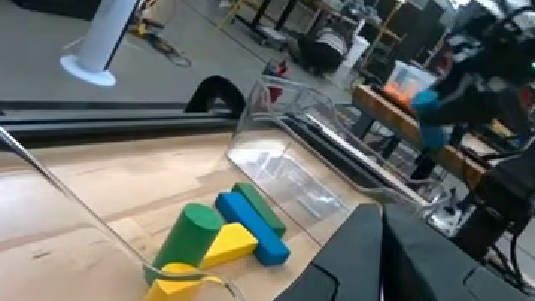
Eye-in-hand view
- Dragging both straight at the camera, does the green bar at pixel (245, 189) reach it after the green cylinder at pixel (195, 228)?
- yes
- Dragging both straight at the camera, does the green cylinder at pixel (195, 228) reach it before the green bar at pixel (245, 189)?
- yes
